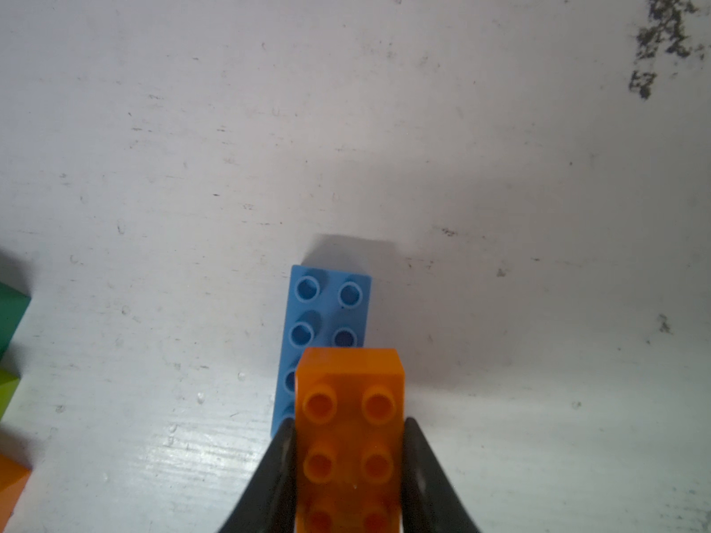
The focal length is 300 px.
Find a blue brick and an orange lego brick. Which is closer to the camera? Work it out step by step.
Blue brick: pixel (329, 295), depth ≈ 11.5 cm
Orange lego brick: pixel (349, 382), depth ≈ 8.6 cm
Depths: 8.6 < 11.5
Answer: orange lego brick
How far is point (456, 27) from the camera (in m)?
0.136
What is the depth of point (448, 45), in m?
0.136
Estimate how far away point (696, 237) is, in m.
0.136
